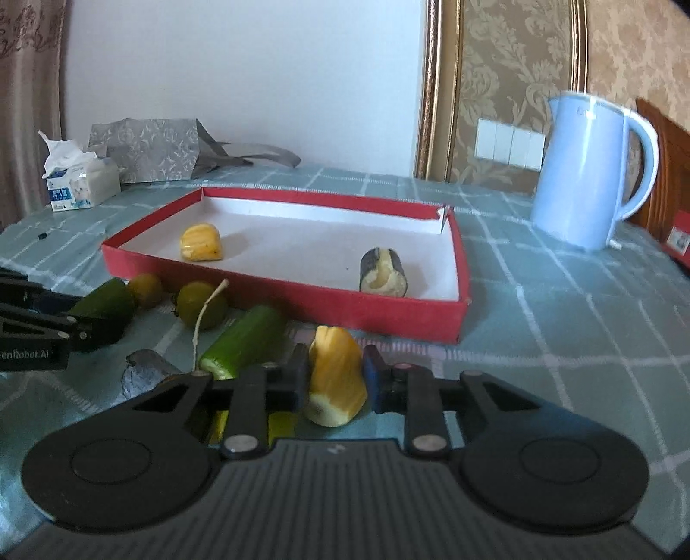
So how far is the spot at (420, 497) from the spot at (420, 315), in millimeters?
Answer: about 158 millimeters
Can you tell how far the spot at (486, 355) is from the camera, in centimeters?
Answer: about 19.8 centimeters
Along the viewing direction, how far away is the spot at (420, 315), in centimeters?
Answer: about 19.4 centimeters
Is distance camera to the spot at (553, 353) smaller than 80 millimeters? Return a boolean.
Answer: false
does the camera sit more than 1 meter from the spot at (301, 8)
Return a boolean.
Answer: false
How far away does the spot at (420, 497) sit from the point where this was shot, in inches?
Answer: about 1.6 inches
